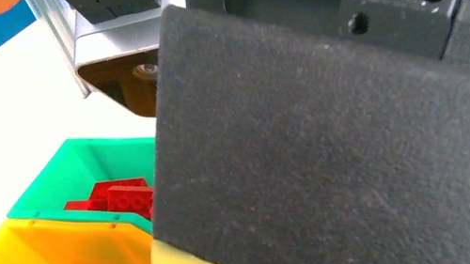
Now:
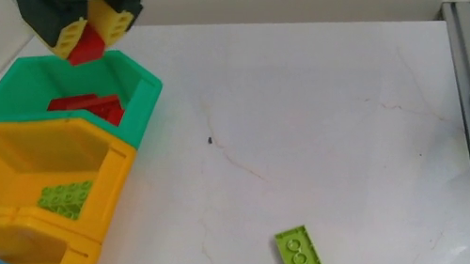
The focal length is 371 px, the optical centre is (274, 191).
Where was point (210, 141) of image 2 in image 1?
hidden
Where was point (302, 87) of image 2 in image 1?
hidden
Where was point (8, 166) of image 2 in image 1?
[44, 261]
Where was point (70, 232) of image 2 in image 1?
out of view
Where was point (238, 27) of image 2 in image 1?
hidden
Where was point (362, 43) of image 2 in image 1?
hidden
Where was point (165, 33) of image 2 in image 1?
hidden
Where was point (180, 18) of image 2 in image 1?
hidden
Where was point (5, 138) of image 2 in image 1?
[44, 236]
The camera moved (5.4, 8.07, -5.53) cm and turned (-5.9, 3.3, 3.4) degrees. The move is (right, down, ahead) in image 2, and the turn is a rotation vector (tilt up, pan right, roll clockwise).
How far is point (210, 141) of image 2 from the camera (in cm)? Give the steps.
Match in image 1: hidden, so can't triangulate
Estimated depth ≈ 45.5 cm
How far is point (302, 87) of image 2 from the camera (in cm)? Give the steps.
Match in image 1: hidden, so can't triangulate
Estimated depth ≈ 49.7 cm
